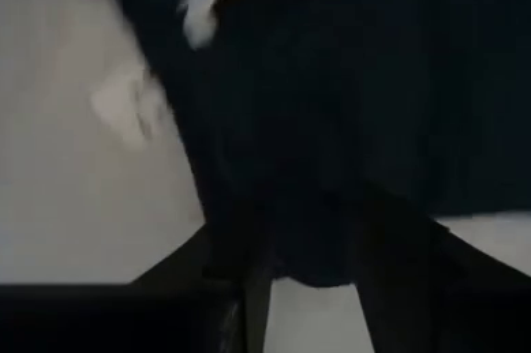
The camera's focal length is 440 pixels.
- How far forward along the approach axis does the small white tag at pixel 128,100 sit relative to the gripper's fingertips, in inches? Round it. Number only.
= 4
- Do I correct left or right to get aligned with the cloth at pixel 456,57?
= right
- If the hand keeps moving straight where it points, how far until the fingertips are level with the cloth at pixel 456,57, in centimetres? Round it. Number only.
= 11
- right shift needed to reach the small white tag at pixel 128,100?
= Nope
